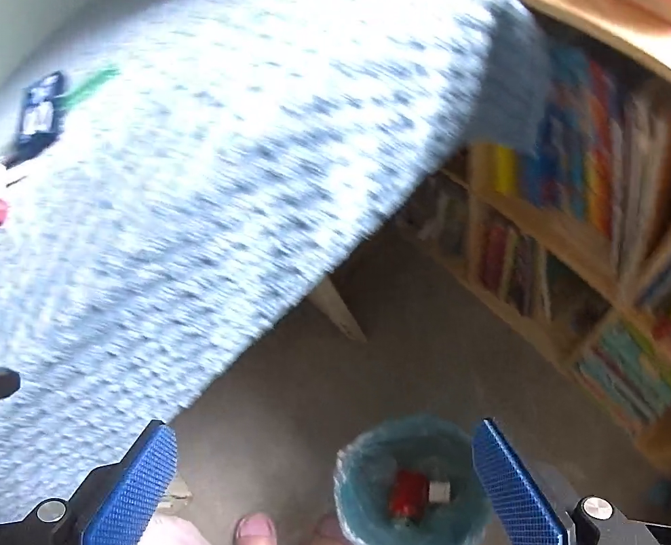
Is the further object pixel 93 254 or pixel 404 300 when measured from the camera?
pixel 404 300

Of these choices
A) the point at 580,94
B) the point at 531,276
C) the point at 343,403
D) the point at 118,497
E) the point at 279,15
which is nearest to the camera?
the point at 118,497

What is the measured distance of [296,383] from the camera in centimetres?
94.8

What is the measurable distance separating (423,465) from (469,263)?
431 mm

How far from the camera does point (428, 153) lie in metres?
0.377

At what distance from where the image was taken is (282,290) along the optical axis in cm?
35.5

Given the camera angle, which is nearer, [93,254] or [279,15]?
[93,254]

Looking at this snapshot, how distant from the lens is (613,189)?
1.444ft

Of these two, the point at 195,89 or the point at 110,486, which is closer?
the point at 110,486

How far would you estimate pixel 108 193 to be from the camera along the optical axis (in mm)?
251

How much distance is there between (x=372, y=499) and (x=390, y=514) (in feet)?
0.198

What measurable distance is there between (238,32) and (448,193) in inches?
21.55

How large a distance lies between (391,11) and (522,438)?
2.717 ft

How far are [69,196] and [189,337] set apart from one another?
147 mm

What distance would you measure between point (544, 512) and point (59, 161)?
39.4 centimetres

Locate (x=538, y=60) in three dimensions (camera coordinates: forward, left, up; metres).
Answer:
(0.313, -0.184, 0.198)

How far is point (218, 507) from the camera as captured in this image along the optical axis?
2.784 feet

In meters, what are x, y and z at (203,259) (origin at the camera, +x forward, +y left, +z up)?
(0.269, 0.088, 0.010)

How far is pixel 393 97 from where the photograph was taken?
292 millimetres

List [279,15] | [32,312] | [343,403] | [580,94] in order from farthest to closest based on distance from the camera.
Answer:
[343,403] > [580,94] > [279,15] > [32,312]

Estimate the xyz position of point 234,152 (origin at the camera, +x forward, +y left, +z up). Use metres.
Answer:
(0.238, 0.060, 0.073)

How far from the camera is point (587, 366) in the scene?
0.704 meters

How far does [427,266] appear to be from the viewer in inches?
39.45
